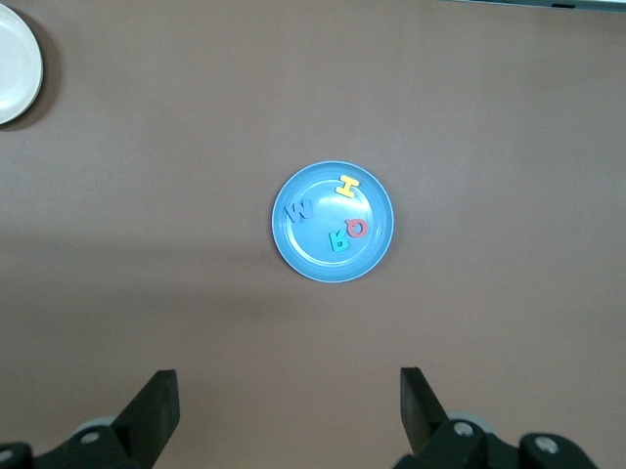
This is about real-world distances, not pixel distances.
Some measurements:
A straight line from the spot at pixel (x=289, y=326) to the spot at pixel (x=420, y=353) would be two hundred thirty millimetres long.
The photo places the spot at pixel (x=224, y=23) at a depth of six hundred ten millimetres.
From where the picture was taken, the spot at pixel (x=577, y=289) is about six hundred forty-three millimetres away.
